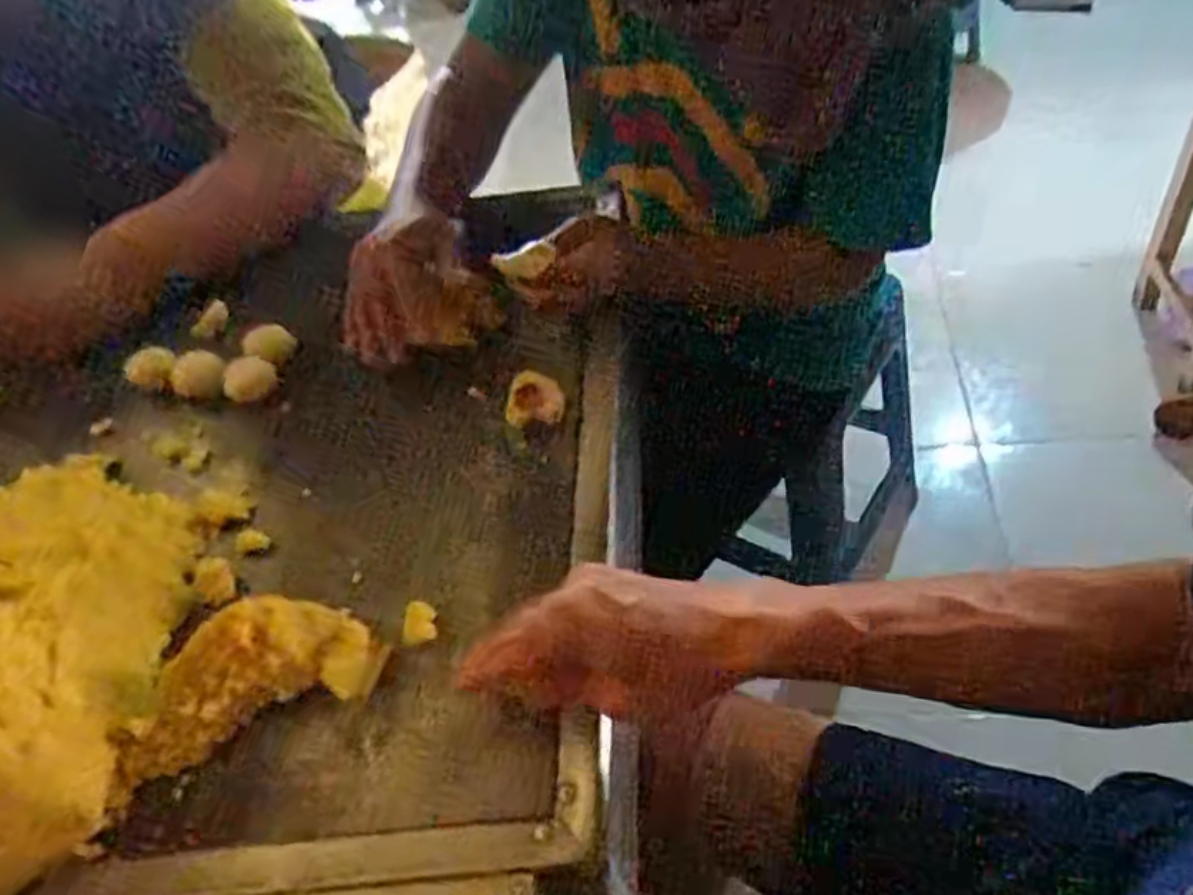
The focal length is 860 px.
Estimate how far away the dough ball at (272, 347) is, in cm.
67.6
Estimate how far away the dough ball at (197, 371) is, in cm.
67.2
